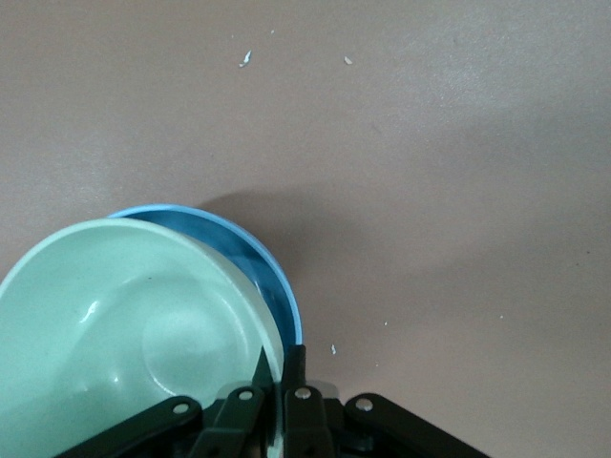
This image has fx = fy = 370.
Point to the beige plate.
No beige plate in this image
Locate the green bowl with one point.
(134, 324)
